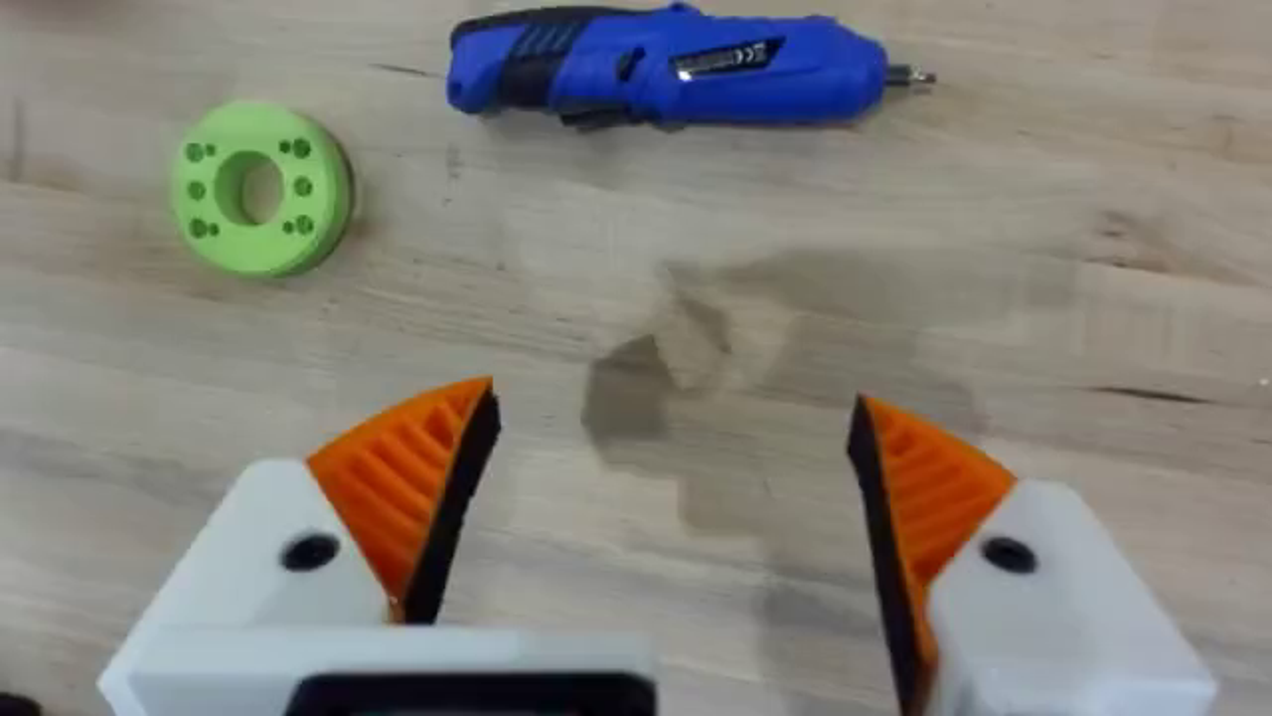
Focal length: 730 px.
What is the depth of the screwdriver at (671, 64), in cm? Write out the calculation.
True size ≈ 20.1 cm
Edge pixels: (447, 69), (886, 61)
Size in the image = √((886 − 447)² + (69 − 61)²) = 439 px
Depth = focal length × true size / size in the image = 730 × 20.1 / 439 = 33.4 cm
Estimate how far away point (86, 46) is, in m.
0.396
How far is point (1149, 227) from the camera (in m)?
0.347
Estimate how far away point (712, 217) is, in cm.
36.7
